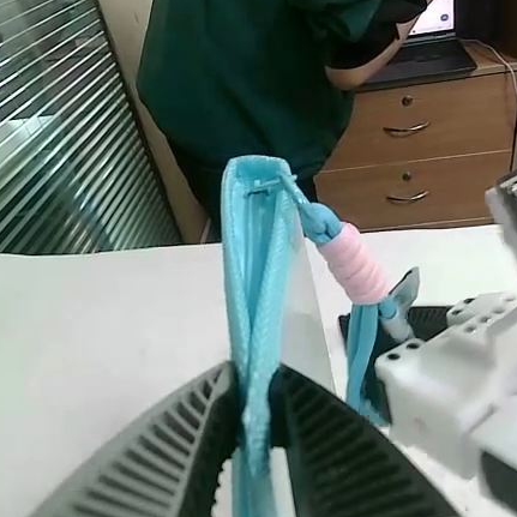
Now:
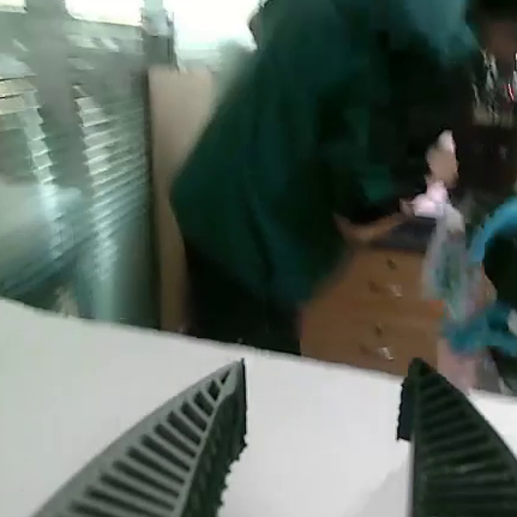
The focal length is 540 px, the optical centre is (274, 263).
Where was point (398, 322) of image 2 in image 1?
[427, 163]
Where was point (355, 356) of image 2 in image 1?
[389, 211]
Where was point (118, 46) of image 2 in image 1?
out of view
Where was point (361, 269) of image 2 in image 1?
[376, 116]
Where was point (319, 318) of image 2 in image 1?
[342, 181]
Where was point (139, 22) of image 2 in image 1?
out of view
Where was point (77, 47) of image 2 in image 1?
out of view
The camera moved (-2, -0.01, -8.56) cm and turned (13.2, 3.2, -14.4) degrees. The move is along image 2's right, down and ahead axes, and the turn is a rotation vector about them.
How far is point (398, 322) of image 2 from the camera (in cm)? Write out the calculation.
In image 1: (427, 163)
Lens distortion: small
Corrected for the turn = (427, 163) rotated by (-13.2, -3.2, 14.4) degrees = (398, 324)
Disparity in y = 324 - 322 = 2 px, too small to triangulate
Depth ≈ 142.6 cm
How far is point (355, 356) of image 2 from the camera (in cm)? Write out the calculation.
In image 1: (389, 211)
Lens distortion: small
Corrected for the turn = (389, 211) rotated by (-13.2, -3.2, 14.4) degrees = (353, 361)
Disparity in y = 361 - 356 = 5 px, too small to triangulate
Depth ≈ 147.8 cm
